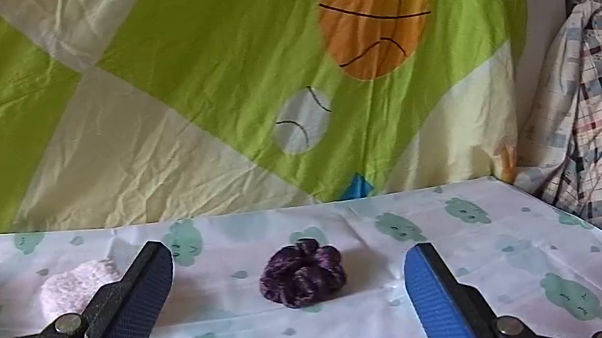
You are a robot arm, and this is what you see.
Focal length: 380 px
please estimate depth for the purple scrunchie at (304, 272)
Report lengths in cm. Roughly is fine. 27 cm
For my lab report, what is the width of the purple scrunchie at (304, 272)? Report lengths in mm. 66 mm
